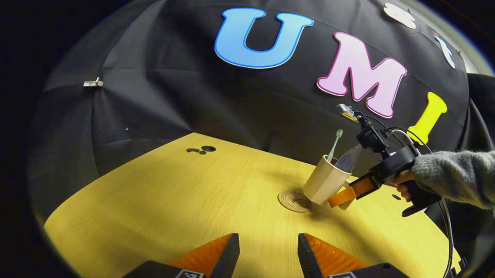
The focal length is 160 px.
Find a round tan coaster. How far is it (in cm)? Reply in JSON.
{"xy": [294, 201], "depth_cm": 39.9}
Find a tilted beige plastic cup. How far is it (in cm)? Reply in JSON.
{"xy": [325, 180], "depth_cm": 33.3}
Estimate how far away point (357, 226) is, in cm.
35.4
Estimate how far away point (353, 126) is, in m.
0.573
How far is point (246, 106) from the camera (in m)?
0.579
